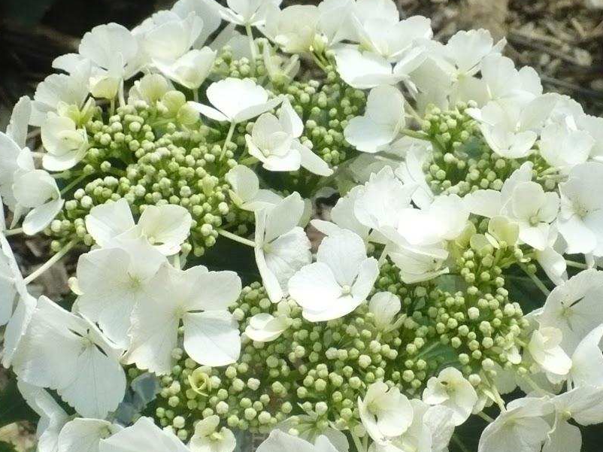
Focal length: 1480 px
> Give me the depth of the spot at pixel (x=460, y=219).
approx. 0.36 meters
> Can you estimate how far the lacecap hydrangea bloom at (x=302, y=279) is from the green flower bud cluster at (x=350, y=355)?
approx. 0.02 meters
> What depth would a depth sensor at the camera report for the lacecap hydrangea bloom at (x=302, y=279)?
approx. 0.35 meters
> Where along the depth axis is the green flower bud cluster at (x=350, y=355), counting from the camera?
approx. 0.35 meters
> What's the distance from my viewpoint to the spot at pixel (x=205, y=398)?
approx. 0.35 meters
